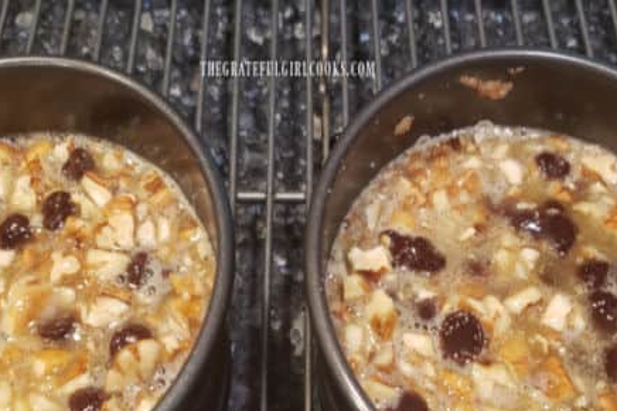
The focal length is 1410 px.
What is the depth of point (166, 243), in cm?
33.8
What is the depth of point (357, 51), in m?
0.424
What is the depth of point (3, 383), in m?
0.320
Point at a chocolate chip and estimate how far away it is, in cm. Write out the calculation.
Position in the image: (413, 252)
Opposite edges: (384, 234), (443, 267)
Apparent size = sqrt((443 - 384)^2 + (267 - 234)^2) = 68 px
Real size ≈ 1.6 cm
Depth = focal length * real size / apparent size = 1410 * 1.6 / 68 = 33.2 cm
